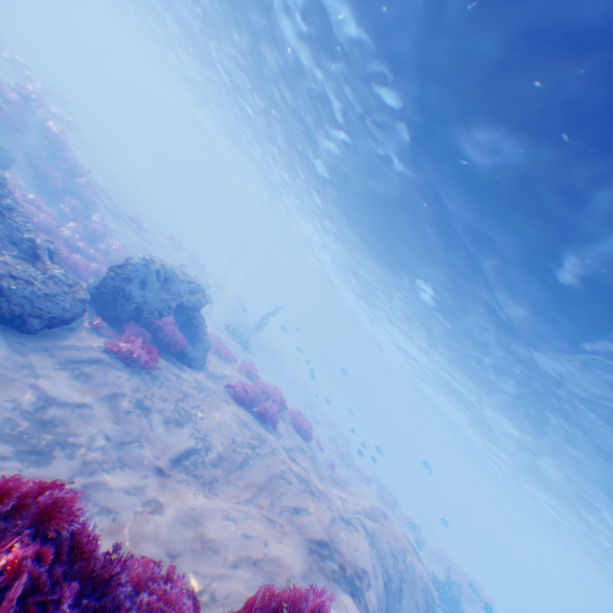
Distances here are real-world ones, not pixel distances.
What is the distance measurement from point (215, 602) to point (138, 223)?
24300 millimetres

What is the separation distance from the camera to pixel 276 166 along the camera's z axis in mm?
31109

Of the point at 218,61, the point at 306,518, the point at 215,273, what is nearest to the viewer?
the point at 306,518

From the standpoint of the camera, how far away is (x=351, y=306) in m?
51.9

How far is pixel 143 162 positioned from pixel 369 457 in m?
65.3

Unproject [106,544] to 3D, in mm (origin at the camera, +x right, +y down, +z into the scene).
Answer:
(-2587, 3083, 3971)

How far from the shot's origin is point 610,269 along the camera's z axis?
8555 mm

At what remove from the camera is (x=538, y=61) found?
670cm

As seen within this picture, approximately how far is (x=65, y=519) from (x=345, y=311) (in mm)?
61997

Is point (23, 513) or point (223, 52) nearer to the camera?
point (23, 513)

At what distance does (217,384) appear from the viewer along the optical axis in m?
11.9

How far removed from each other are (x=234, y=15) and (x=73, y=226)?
1440 centimetres

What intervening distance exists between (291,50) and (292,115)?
4917 millimetres

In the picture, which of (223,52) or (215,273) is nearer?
(223,52)

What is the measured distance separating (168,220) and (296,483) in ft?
116

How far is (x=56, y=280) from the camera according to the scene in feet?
23.6

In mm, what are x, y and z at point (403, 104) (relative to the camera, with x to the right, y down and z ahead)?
(3452, -7159, 10883)

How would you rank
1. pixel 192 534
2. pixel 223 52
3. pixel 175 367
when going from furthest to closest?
pixel 223 52 > pixel 175 367 > pixel 192 534

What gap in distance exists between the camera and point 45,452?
4801mm

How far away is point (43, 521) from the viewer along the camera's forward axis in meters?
2.22

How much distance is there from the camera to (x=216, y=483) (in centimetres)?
693

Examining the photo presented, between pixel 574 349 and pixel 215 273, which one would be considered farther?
pixel 215 273

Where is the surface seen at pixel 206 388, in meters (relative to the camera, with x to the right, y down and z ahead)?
(-3.31, 2.71, 10.12)
